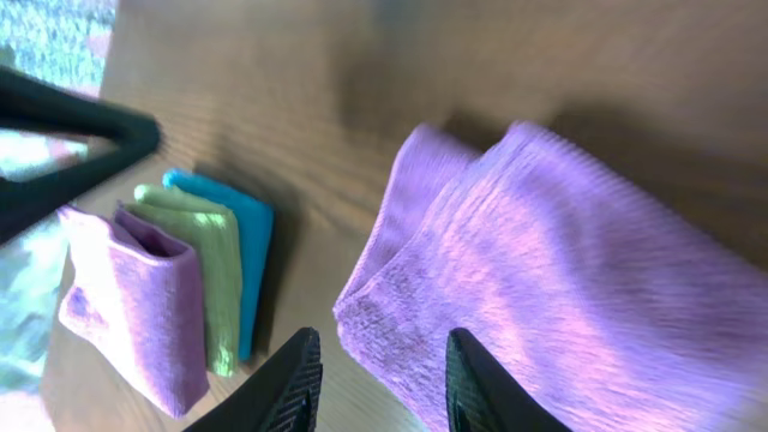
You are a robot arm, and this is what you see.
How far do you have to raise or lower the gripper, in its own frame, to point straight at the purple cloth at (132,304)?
Down: 8.1 cm
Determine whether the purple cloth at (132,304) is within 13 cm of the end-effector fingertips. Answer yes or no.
No
